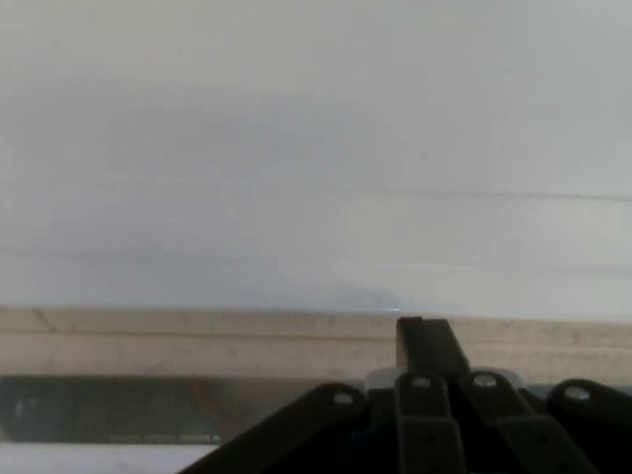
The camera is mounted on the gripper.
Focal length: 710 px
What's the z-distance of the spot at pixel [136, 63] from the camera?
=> Around 31.0 cm.
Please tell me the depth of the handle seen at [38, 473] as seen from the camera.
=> Around 22.2 cm.
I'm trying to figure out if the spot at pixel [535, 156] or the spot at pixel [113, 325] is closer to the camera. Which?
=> The spot at pixel [113, 325].
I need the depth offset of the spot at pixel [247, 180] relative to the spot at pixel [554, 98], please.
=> Around -4.3 cm.
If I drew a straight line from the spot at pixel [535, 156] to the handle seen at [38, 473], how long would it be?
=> Around 22.1 cm.
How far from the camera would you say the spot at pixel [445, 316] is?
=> Around 24.9 cm.
